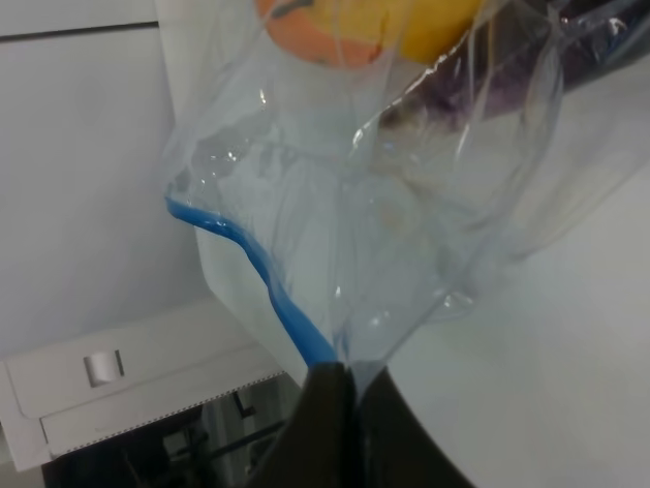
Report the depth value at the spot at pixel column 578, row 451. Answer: Around 11 in
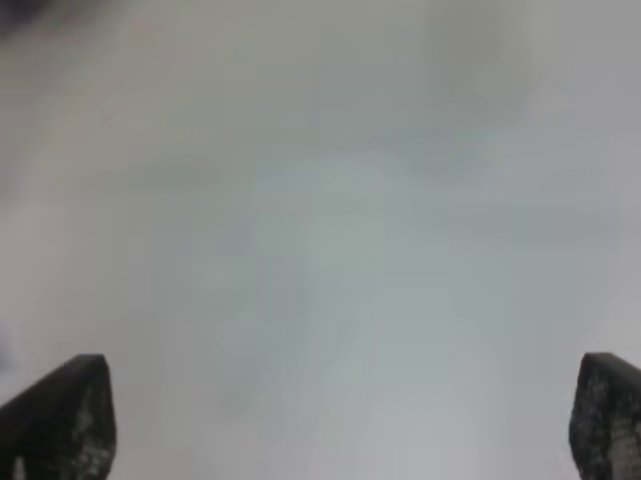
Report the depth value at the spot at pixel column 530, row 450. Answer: Around 9 in
